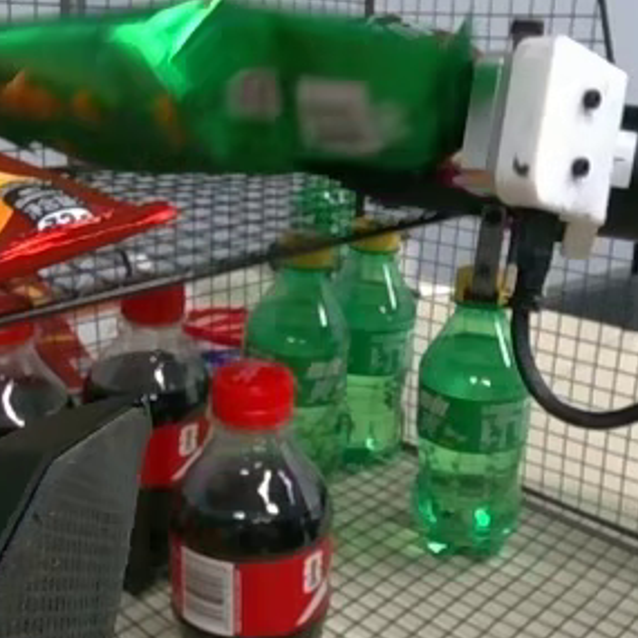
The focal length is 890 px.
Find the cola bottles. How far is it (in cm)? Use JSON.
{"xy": [240, 556], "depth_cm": 30.2}
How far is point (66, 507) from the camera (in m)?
0.077
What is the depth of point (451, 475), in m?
0.449
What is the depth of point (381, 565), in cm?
46.1
